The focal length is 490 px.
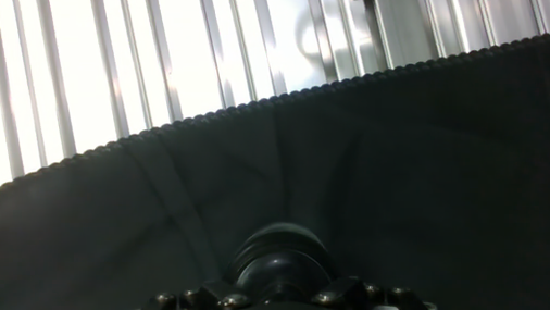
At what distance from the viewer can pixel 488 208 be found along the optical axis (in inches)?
13.79

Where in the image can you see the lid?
(282,260)

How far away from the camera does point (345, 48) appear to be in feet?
1.193

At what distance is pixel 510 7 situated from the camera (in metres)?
0.363

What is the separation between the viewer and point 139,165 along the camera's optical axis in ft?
1.160

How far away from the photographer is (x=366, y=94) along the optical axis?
35.8 cm

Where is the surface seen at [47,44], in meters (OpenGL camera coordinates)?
(-0.167, 0.082, -0.368)

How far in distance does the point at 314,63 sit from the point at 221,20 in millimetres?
77

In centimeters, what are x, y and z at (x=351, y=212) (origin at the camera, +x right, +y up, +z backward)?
(5.5, -4.1, -35.2)

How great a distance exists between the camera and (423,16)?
36.4 centimetres

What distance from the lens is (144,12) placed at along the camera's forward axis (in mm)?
369

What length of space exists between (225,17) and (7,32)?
16.1 cm

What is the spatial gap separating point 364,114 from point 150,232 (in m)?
0.175

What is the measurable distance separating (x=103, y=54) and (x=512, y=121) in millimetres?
304

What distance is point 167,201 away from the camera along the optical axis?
0.352 metres
